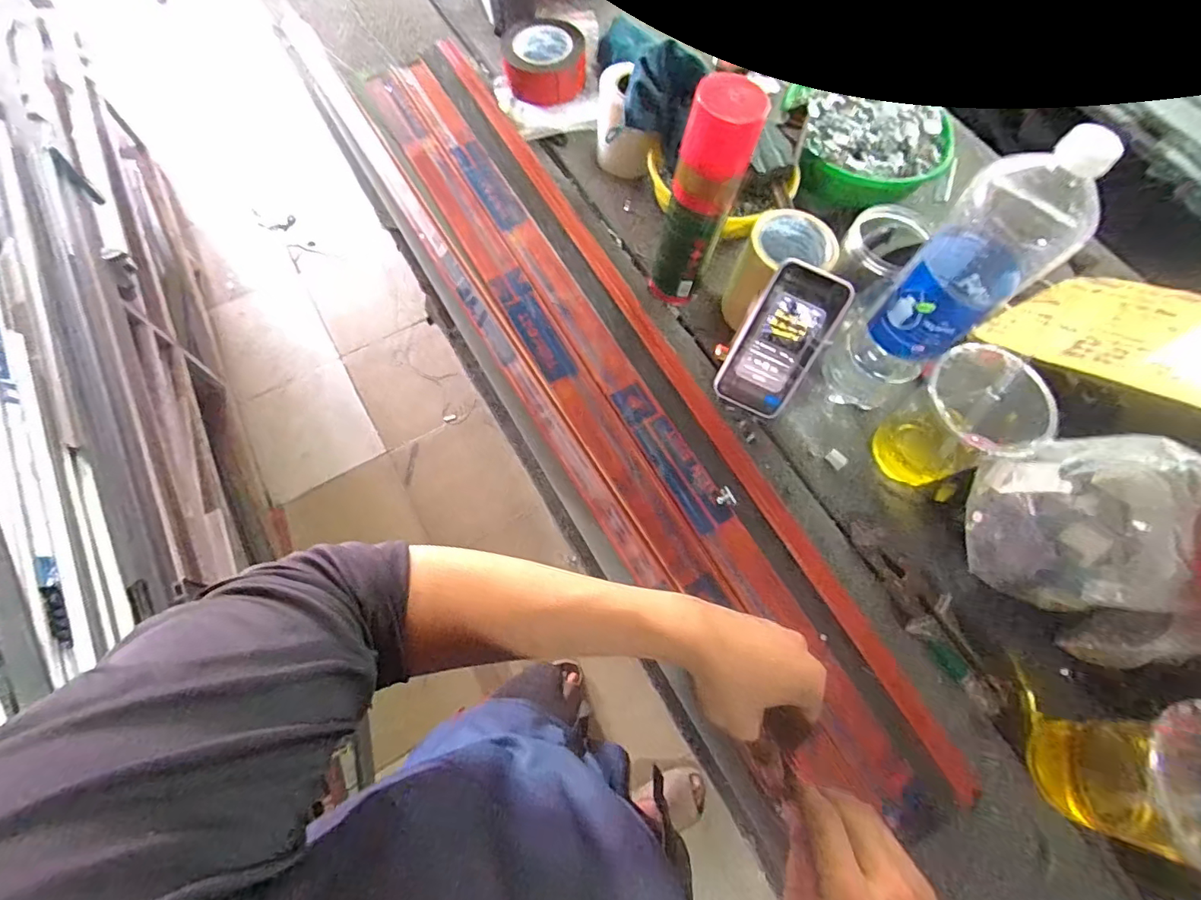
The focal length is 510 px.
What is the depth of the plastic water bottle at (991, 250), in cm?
46.1
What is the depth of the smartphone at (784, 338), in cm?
55.0
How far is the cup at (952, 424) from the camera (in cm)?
51.6
